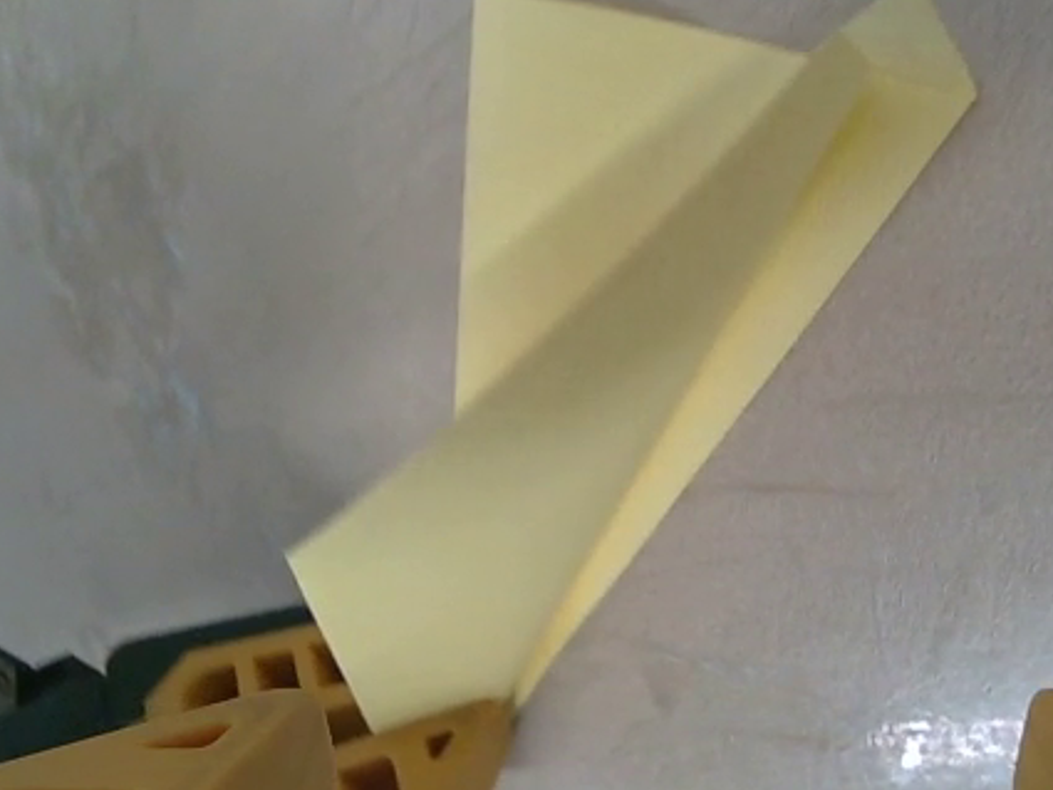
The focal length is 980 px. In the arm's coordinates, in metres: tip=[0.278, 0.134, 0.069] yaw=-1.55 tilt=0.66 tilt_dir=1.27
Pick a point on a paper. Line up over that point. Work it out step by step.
Paper: at (677, 184)
Where the gripper would land: (924, 532)
Error right in the image ≈ -0.036 m
Error up in the image ≈ 0.048 m
Image right, in the arm's axes = (cos(yaw), sin(yaw)) = (cos(-1.55), sin(-1.55)) = (0.021, -1.000)
Image up, in the arm's axes = (-sin(yaw), cos(yaw)) = (1.000, 0.021)
Move = error right × image right + error up × image up = -0.036 × (0.021, -1.000) + 0.048 × (1.000, 0.021) = (0.047, 0.037) m
Target = tip + move = (0.278, 0.134) + (0.047, 0.037) = (0.325, 0.171) m
Distance to move = √(0.047² + 0.037²) = 0.060 m
Already lined up (within 0.02 m)? 0.060 ≥ 0.02, so no
